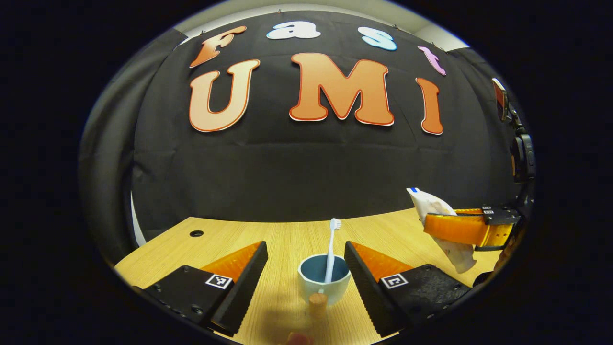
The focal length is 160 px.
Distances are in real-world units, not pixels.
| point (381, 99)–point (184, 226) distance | 98.0 centimetres |
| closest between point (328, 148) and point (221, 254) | point (221, 254) |
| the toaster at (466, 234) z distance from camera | not visible |
